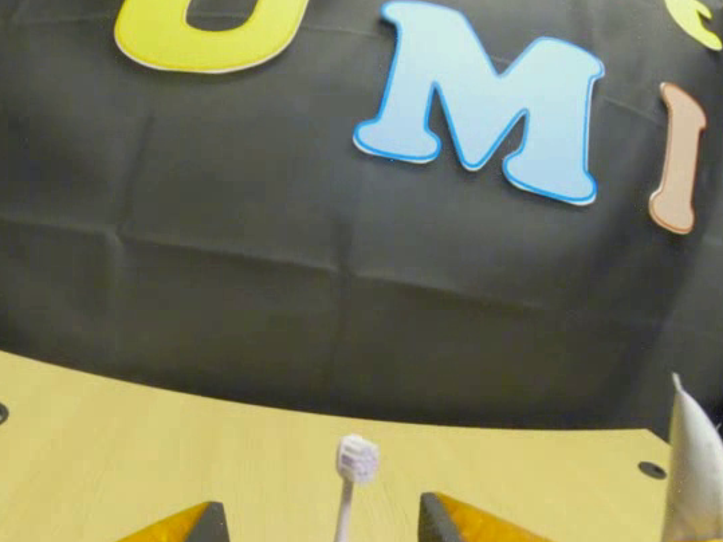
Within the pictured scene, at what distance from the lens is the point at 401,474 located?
43.6 centimetres

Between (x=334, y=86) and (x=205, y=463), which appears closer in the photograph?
(x=205, y=463)

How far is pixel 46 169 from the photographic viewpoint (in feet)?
1.557

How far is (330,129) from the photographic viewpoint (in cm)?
55.2

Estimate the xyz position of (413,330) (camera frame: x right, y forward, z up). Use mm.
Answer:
(77, 617, -97)

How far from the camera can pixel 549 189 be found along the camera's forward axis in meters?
0.613

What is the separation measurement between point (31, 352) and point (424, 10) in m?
0.849

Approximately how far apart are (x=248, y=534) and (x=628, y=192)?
76.0cm

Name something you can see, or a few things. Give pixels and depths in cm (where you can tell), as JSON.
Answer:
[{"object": "wooden desktop", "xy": [54, 487], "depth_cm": 26.0}, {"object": "toothbrush", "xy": [344, 541]}]

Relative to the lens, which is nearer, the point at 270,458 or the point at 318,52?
the point at 270,458

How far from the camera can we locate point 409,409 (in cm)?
63.9

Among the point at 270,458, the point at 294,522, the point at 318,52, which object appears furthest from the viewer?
the point at 318,52

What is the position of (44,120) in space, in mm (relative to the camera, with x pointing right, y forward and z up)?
(-442, 462, 266)

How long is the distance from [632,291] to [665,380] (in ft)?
0.938

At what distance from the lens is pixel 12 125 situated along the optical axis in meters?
0.448

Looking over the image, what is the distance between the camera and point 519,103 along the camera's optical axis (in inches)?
23.07

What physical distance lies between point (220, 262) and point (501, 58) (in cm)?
55.3

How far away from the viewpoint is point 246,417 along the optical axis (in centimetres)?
48.6
